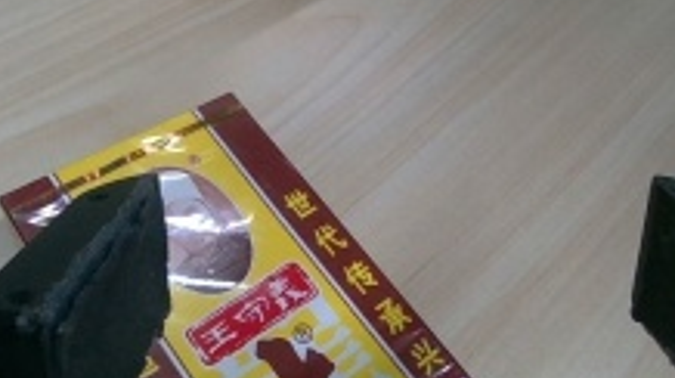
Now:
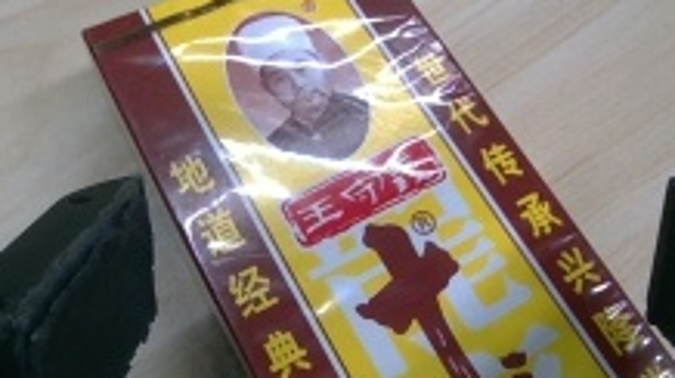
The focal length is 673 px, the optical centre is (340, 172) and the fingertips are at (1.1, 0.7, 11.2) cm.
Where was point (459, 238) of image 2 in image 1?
[332, 343]
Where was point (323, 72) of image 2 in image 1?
[211, 216]
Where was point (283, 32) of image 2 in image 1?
[175, 184]
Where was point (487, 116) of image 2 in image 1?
[346, 239]
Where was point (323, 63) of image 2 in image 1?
[210, 208]
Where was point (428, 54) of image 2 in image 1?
[295, 191]
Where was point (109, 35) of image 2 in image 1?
[25, 200]
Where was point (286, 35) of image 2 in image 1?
[178, 186]
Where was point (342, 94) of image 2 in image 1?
[227, 233]
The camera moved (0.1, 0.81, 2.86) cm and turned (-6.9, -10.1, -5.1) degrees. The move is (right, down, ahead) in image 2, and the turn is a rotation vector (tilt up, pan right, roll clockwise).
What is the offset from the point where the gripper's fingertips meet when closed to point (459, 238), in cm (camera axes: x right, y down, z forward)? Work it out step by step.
Same point in image 1: (332, 343)
Lens distortion: small
With the camera's turn undone = (332, 343) rotated by (6.9, 10.1, 5.1) degrees = (439, 264)
Parallax in y = 264 - 238 = 26 px
Pixels from centre = 264 - 172 = 92 px
Depth = (focal length × move down - pixels from centre × move ahead) / parallax = (673 × 0.81 - 92 × 2.86) / 26 = (545.13 - 263.12) / 26 = 282.01 / 26 = 10.8 cm
Right of the camera = (x - centre x) × depth / focal length = (459 - 340) × 10.8 / 673 = 1.9 cm
Down from the camera = (y - centre y) × depth / focal length = (238 - 172) × 10.8 / 673 = 1.1 cm
Offset = (right, down, depth) - fingertips = (1.9, 1.1, 10.8) - (1.1, 0.7, 11.2) = (0.8, 0.4, -0.4) cm
Is that point where the fingertips would close? yes
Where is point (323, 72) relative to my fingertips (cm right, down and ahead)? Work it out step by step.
Same point in image 1: (211, 216)
Lens distortion: small
With the camera's turn undone = (211, 216) rotated by (6.9, 10.1, 5.1) degrees = (331, 128)
Parallax in y = 128 - 72 = 56 px
Pixels from centre = 128 - 172 = -44 px
Depth = (focal length × move down - pixels from centre × move ahead) / parallax = (673 × 0.81 - (-44) × 2.86) / 56 = (545.13 - (-125.84)) / 56 = 670.97 / 56 = 12.0 cm
Right of the camera = (x - centre x) × depth / focal length = (323 - 340) × 12.0 / 673 = -0.3 cm
Down from the camera = (y - centre y) × depth / focal length = (72 - 172) × 12.0 / 673 = -1.8 cm
Offset = (right, down, depth) - fingertips = (-0.3, -1.8, 12.0) - (1.1, 0.7, 11.2) = (-1.4, -2.5, 0.8) cm
Is that point where the fingertips would close? no
